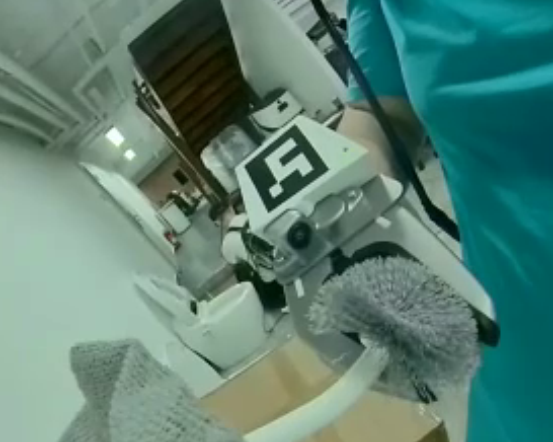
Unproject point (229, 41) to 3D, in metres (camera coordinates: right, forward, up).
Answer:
(-0.438, 3.942, 2.334)

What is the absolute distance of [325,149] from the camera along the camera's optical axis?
224 mm

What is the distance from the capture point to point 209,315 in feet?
7.18

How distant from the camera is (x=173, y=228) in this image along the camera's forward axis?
5695 millimetres

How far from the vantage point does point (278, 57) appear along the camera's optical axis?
3732 mm

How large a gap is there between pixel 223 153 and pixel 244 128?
42.6 cm

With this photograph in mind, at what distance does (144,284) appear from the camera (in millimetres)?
2052

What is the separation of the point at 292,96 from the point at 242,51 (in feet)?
2.98

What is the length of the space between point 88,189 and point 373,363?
11.554 feet

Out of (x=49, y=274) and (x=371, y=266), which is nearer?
(x=371, y=266)

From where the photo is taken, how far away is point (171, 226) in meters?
5.68

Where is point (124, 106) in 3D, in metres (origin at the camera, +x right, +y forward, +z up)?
(-2.097, 4.235, 1.830)

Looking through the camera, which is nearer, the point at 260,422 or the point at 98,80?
the point at 260,422

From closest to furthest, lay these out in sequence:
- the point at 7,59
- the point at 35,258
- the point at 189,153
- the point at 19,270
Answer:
the point at 19,270 → the point at 35,258 → the point at 7,59 → the point at 189,153

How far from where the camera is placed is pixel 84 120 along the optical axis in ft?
10.52

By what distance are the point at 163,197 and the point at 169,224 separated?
0.53 metres

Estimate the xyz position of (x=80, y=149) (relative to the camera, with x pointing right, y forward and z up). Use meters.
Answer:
(-2.662, 3.826, 1.185)

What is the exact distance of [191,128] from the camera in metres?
4.58

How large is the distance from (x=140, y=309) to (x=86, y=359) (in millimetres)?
2020

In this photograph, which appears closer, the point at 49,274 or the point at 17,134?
the point at 49,274

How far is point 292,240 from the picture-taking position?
215mm

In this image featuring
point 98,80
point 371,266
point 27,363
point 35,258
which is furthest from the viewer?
point 98,80

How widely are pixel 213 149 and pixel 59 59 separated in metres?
2.11
